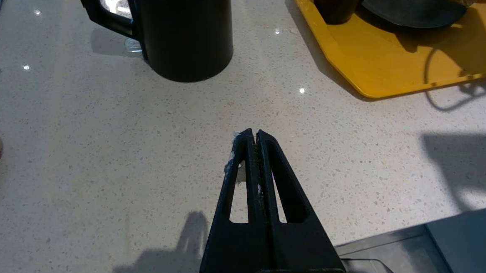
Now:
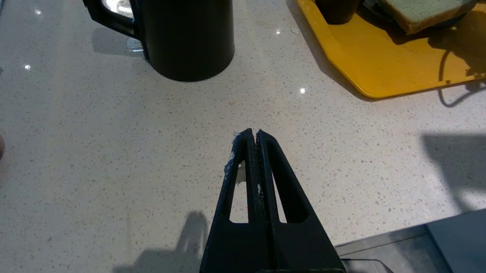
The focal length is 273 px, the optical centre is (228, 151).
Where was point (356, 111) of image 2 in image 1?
[355, 111]
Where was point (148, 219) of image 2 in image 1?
[147, 220]
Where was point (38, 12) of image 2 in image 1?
[37, 13]
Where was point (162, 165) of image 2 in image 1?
[161, 165]
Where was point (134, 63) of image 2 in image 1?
[133, 63]
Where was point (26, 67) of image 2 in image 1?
[25, 67]
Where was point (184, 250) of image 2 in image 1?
[183, 251]
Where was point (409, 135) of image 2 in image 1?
[408, 135]
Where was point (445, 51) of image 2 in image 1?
[443, 51]
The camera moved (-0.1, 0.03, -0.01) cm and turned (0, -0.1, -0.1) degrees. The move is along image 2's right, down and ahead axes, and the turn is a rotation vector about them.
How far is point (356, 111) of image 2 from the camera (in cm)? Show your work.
In image 1: (355, 111)
Lens distortion: small
Without the rotation = (355, 111) rotated by (0, 0.1, 0.1) degrees = (356, 111)
Parallax in x = 356 - 356 = 0 px, too small to triangulate
Depth by eye ≈ 37.1 cm
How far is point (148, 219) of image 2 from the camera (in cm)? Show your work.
In image 1: (147, 220)
Lens distortion: small
Without the rotation = (147, 220) rotated by (0, 0.1, 0.1) degrees = (147, 220)
Parallax in x = 147 - 148 = -1 px, too small to triangulate
Depth by eye ≈ 29.8 cm
